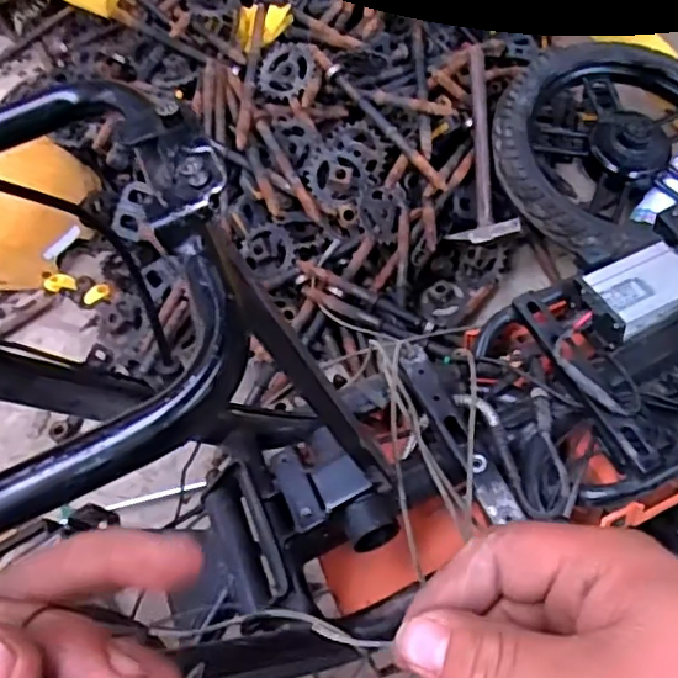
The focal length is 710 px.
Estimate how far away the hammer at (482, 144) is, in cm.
102.4
